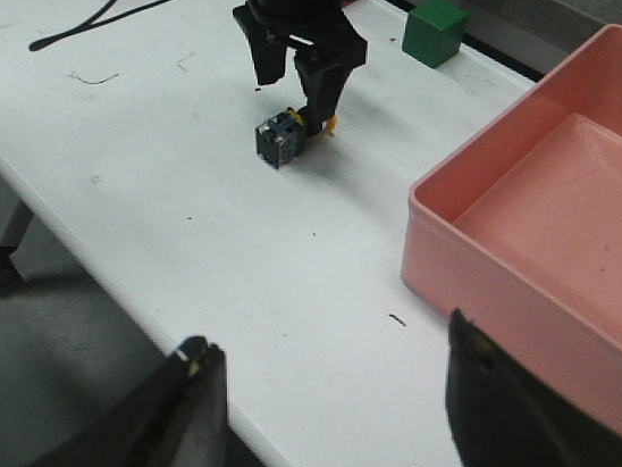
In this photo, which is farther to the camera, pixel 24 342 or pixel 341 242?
pixel 24 342

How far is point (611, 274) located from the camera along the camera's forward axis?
0.464 meters

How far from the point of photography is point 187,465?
92mm

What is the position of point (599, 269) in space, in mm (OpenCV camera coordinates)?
(241, 30, 465)

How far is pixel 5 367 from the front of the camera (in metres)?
1.150

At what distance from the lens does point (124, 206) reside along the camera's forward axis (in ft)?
1.589

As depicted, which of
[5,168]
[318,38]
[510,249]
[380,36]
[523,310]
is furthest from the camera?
[380,36]

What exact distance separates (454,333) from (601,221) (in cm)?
44.8

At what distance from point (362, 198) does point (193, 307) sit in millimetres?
179

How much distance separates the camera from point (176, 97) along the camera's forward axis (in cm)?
57.3

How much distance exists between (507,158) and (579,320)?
0.214 meters

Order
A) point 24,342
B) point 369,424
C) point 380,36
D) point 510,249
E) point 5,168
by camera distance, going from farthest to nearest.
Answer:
1. point 24,342
2. point 380,36
3. point 5,168
4. point 510,249
5. point 369,424

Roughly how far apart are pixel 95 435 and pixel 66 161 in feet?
1.581

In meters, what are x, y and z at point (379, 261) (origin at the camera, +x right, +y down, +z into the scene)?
(0.057, 0.024, 0.465)

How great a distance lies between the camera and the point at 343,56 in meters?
0.423

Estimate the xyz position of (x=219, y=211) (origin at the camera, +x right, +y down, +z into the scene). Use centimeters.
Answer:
(-7.9, -1.9, 48.7)

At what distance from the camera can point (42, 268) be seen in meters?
1.288

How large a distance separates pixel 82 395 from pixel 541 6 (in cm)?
103.9

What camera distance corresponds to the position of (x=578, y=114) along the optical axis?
0.573 metres

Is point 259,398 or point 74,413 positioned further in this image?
point 74,413

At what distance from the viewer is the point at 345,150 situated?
54.2 centimetres

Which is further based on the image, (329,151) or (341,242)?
(329,151)

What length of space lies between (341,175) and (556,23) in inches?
10.69
